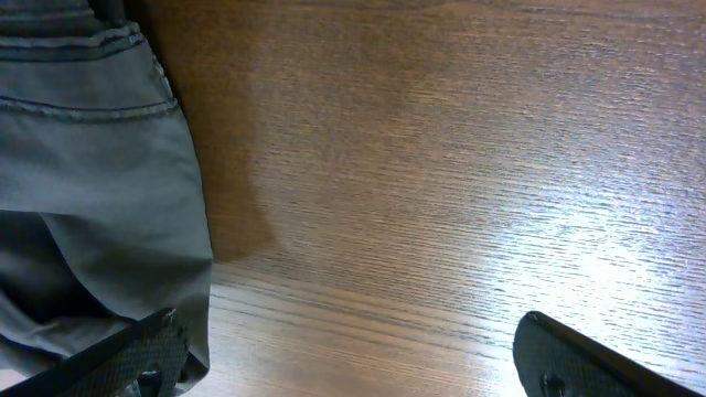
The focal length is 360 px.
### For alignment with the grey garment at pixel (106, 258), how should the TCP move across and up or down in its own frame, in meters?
left 0.116 meters, then down 0.026 meters

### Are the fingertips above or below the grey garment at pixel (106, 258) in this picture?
below

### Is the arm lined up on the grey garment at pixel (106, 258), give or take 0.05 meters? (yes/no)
no

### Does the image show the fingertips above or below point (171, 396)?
above

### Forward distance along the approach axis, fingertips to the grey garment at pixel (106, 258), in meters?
0.069 meters

